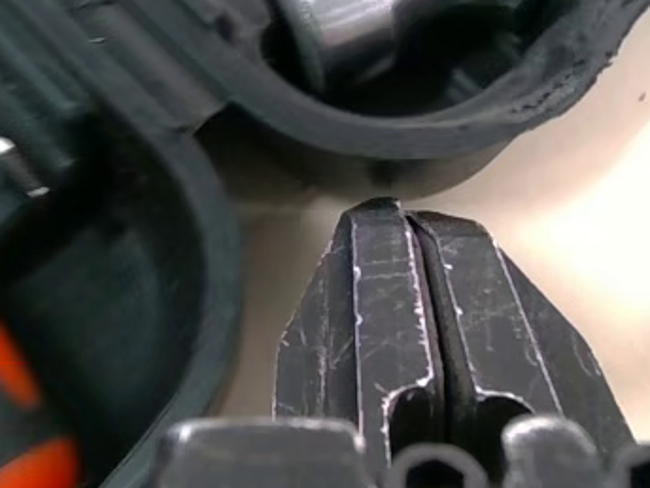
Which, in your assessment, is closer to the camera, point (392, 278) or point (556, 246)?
point (392, 278)

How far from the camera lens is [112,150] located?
3.99 inches

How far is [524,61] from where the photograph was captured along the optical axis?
0.310 feet

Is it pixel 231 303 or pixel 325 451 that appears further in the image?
pixel 231 303

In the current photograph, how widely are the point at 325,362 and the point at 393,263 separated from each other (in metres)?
0.01

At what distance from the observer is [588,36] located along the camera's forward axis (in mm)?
95

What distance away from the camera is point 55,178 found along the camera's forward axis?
101 mm

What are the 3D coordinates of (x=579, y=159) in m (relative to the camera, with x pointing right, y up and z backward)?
(0.040, 0.013, -0.115)

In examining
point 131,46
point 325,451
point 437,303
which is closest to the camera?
point 325,451

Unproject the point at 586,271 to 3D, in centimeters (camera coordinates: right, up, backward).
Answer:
(3.9, -0.4, -11.0)

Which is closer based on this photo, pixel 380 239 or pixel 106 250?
pixel 380 239

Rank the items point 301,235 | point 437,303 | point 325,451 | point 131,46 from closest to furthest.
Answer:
point 325,451
point 437,303
point 131,46
point 301,235

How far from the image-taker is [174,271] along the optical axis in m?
0.10

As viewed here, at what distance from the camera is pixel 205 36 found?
0.10 m

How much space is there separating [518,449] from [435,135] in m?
0.05

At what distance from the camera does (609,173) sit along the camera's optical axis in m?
0.11

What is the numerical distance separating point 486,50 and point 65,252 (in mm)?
69

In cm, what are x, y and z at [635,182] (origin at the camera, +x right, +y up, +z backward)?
(4.9, 1.0, -11.4)

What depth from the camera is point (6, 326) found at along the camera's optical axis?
0.355ft

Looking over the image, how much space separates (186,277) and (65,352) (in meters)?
0.03

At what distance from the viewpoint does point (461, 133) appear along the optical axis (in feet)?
0.29

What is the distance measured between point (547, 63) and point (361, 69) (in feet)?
0.08
